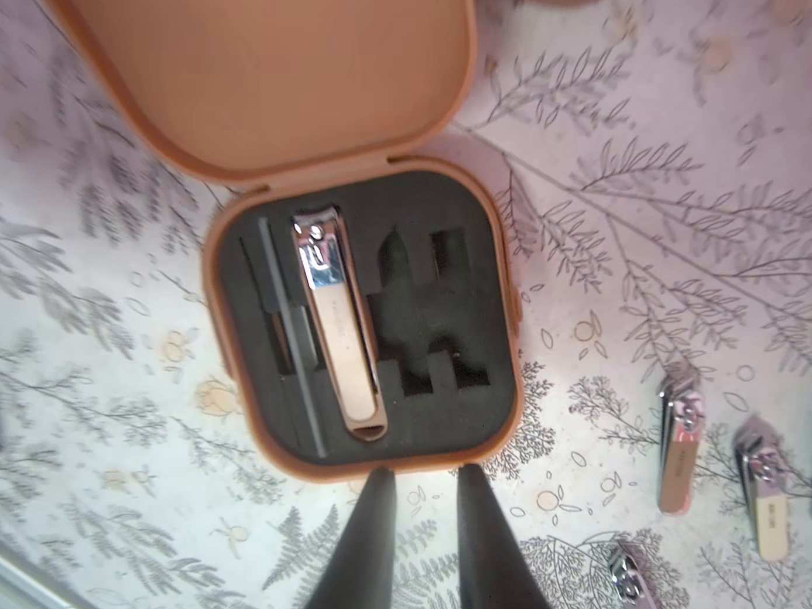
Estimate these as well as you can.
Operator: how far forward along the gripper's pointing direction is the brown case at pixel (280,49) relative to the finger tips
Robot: 7.2 centimeters.
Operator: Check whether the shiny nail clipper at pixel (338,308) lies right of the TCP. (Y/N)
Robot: N.
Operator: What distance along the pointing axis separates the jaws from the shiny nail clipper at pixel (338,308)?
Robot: 6.0 centimeters.
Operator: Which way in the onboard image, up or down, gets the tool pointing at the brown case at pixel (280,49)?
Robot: Up.
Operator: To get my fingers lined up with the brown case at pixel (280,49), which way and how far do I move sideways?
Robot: 4.5 centimeters left.
